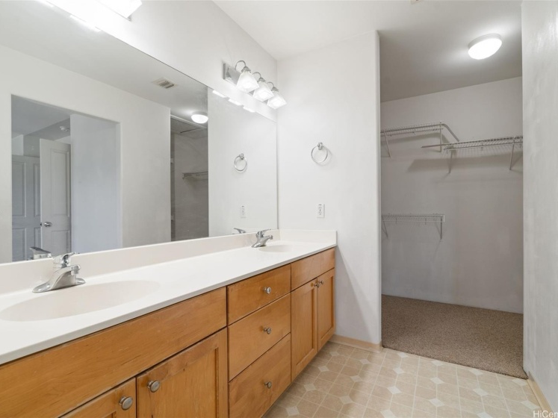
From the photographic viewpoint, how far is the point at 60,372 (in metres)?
0.61

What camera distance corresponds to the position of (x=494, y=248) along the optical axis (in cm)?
287

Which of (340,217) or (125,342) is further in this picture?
(340,217)

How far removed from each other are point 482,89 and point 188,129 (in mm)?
3129

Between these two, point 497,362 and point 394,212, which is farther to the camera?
point 394,212

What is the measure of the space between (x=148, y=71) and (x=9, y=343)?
1.31 meters

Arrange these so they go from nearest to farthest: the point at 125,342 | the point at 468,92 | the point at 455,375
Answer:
the point at 125,342
the point at 455,375
the point at 468,92

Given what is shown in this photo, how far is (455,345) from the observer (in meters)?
2.09

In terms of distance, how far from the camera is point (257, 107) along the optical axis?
2.23 metres

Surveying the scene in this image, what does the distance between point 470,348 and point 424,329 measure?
0.38m

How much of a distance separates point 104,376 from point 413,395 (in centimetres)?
162

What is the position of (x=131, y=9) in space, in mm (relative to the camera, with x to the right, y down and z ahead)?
(-662, -900, 1232)

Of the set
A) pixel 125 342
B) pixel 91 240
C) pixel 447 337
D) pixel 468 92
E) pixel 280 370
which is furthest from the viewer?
pixel 468 92

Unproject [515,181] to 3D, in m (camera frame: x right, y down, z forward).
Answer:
(2.45, -0.28, 2.79)

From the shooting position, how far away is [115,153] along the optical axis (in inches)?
49.8

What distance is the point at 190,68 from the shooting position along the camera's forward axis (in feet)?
5.35

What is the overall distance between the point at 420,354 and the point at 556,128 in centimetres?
163

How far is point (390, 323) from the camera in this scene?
253 centimetres

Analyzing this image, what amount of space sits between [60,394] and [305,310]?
1.28 metres

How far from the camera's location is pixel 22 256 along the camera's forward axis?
970 millimetres

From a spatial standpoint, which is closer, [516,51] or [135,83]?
[135,83]

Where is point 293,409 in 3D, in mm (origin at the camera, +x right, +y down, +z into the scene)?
(80, 1067, 1447)

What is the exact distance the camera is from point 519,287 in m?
2.74
